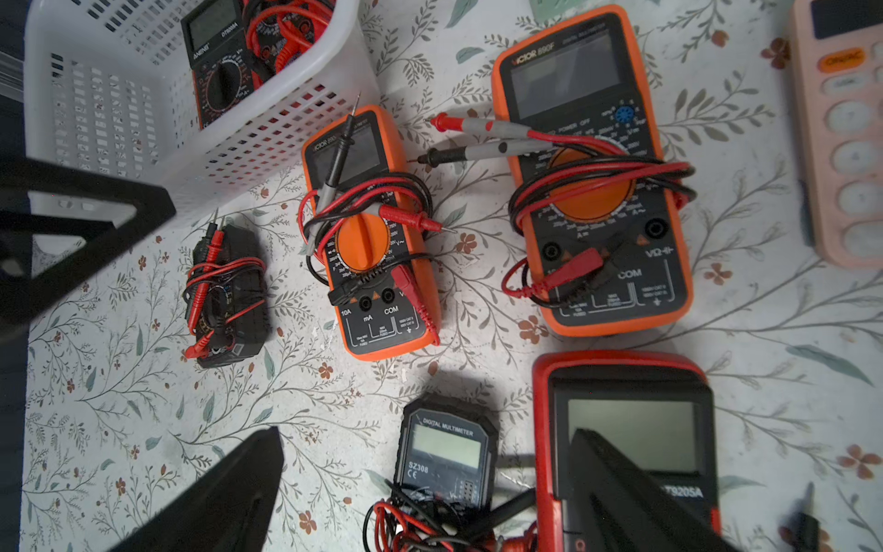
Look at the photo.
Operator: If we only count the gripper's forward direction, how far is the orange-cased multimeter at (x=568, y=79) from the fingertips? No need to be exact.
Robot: around 158 mm
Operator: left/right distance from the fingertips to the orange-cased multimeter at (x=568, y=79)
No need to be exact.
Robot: 84 mm to the right
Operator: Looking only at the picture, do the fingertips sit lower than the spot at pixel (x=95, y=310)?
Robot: yes
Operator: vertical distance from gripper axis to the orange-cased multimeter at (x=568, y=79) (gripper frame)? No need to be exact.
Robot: 102 mm up
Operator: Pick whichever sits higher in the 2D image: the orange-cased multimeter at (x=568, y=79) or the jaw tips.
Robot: the orange-cased multimeter at (x=568, y=79)
